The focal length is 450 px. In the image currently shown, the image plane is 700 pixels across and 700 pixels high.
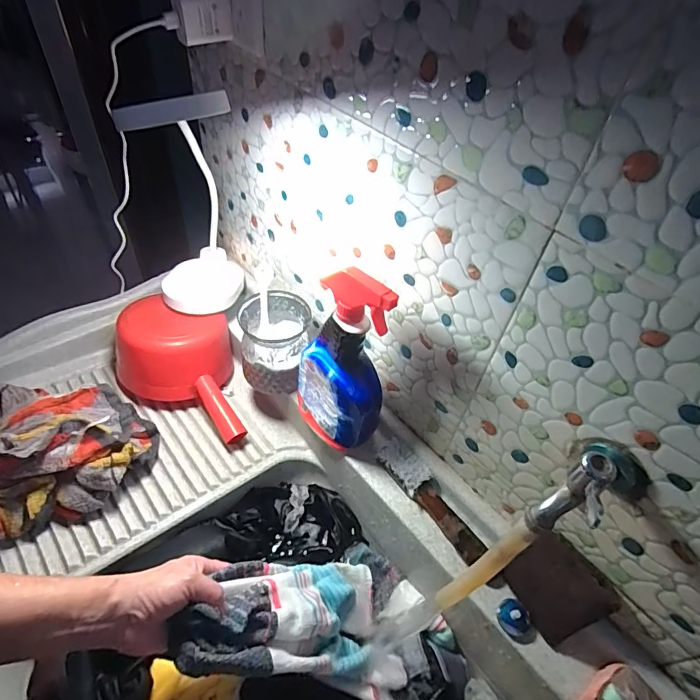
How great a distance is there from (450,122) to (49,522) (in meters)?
0.639

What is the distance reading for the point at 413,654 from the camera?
22.44 inches

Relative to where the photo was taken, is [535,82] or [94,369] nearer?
[535,82]

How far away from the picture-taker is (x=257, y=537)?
0.642 metres

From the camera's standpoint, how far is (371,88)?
0.417m

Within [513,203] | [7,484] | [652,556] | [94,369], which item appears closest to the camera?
[513,203]

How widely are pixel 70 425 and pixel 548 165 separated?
57.5cm

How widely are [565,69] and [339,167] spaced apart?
0.862 feet

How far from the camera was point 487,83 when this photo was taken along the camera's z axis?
1.051 feet

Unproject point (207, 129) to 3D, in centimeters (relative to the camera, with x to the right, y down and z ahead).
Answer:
(-22.4, -34.7, 70.2)

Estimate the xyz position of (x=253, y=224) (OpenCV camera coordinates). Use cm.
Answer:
(-15.9, -20.5, 73.1)

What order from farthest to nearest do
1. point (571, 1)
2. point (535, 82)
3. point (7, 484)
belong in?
1. point (7, 484)
2. point (535, 82)
3. point (571, 1)

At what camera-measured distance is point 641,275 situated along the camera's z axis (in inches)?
11.90

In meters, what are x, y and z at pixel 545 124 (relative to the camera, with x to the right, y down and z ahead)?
(0.133, -0.153, 0.303)

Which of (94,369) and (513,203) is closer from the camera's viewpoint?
(513,203)

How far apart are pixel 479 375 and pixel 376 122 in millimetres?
273

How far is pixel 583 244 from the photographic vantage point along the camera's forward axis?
0.324m

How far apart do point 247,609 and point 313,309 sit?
0.407 m

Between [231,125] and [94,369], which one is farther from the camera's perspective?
[94,369]

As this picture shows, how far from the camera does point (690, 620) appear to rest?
0.401 meters

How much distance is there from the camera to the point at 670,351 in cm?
31.1

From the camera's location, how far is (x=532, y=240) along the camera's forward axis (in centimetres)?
35.5

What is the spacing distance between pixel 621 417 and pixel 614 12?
278 millimetres
